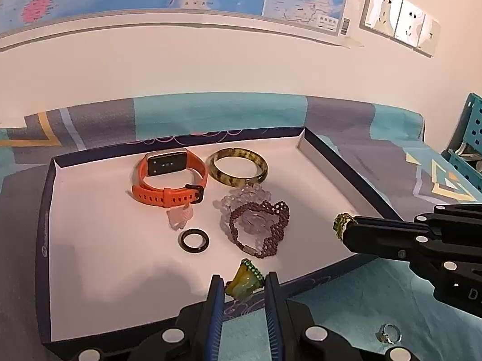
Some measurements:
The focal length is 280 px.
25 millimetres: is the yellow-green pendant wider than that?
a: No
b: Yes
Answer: a
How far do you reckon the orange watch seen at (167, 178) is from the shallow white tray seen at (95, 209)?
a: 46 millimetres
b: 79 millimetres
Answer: b
